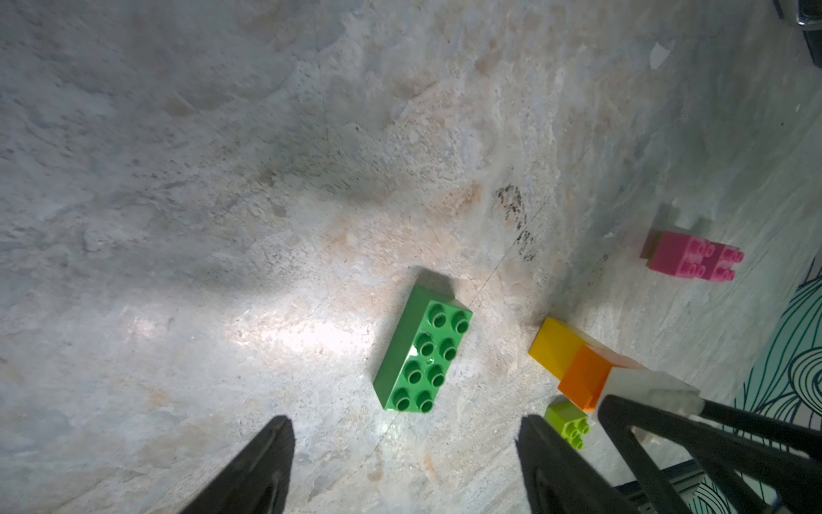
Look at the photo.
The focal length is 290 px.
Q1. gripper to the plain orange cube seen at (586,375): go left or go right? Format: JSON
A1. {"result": "right"}

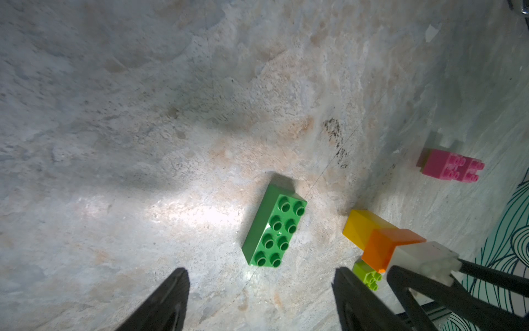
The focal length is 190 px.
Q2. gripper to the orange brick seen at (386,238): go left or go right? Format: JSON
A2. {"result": "right"}

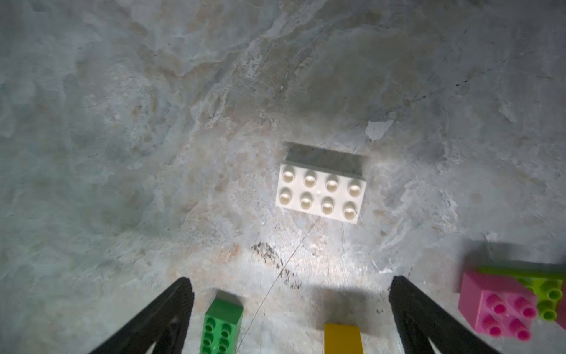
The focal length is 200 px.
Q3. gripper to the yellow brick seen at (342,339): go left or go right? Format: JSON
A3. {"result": "right"}

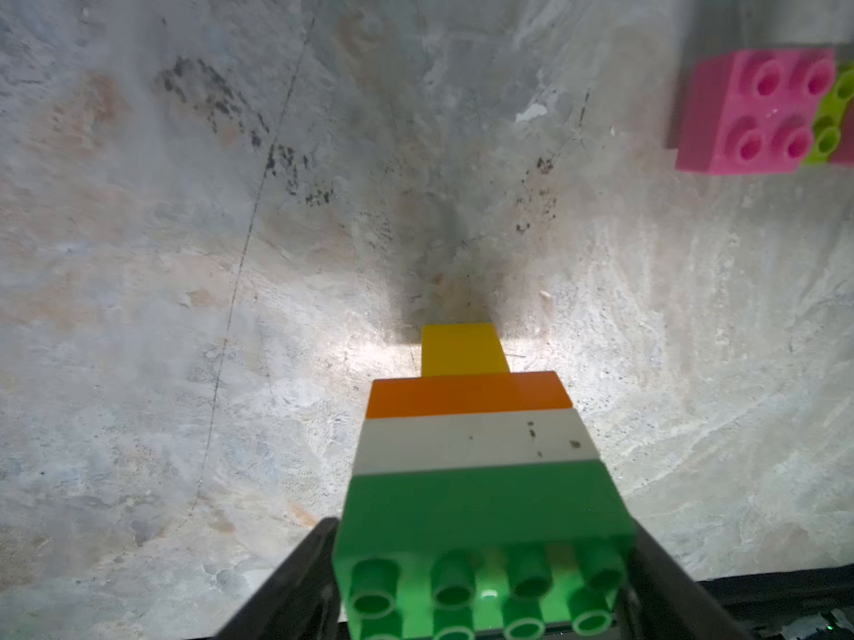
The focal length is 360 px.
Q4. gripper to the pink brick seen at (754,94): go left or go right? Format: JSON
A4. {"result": "right"}

